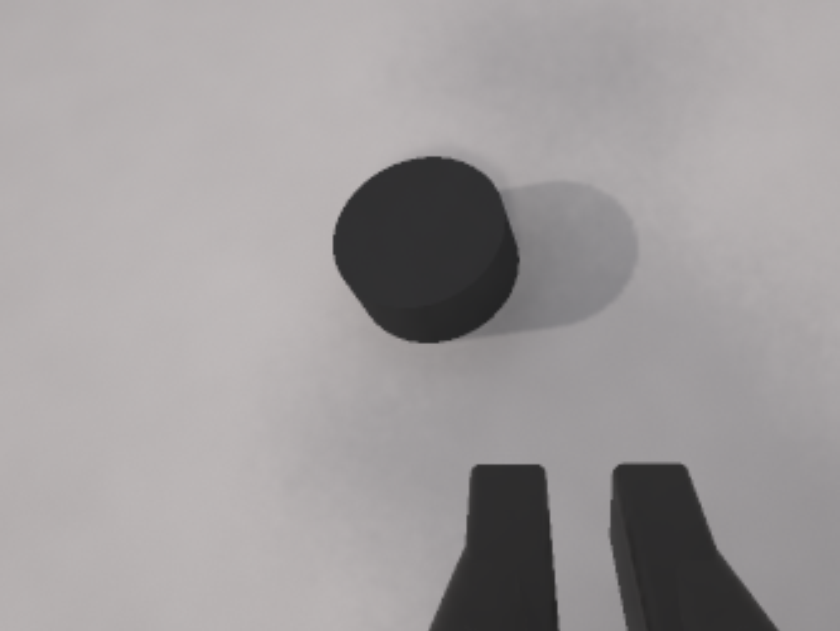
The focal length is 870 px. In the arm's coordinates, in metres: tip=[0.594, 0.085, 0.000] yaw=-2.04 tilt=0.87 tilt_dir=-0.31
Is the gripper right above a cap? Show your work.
Cap: at (427, 248)
Going straight down, the gripper lands at: (610, 578)
Error right in the image ≈ -0.034 m
Error up in the image ≈ 0.068 m
Image right, in the arm's axes = (cos(yaw), sin(yaw)) = (cos(-2.04), sin(-2.04)) = (-0.452, -0.892)
Image up, in the arm's axes = (-sin(yaw), cos(yaw)) = (0.892, -0.452)
Move = error right × image right + error up × image up = -0.034 × (-0.452, -0.892) + 0.068 × (0.892, -0.452) = (0.076, 0.000) m
Target = tip + move = (0.594, 0.085) + (0.076, 0.000) = (0.670, 0.085) m
Length of the move = √(0.076² + 0.000²) = 0.076 m
Lined up (within 0.02 m)? 0.076 ≥ 0.02, so no
